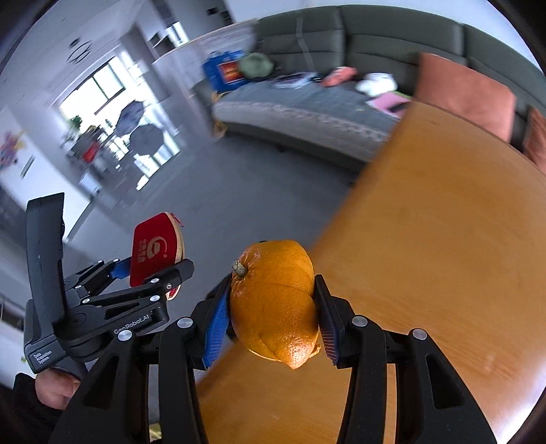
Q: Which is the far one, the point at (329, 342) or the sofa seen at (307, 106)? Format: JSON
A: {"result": "sofa seen at (307, 106)"}
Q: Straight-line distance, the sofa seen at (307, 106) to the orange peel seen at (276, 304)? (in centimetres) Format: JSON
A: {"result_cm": 100.2}
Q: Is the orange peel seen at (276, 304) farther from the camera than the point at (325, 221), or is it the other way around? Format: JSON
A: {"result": "point at (325, 221)"}
